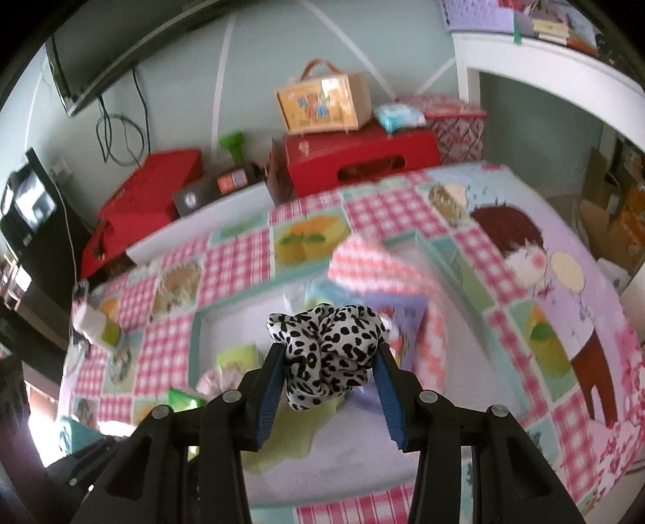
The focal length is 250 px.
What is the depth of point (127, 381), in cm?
27.9
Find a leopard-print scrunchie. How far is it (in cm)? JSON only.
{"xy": [330, 344], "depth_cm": 11.2}
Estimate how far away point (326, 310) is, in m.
0.137
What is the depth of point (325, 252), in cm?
33.4
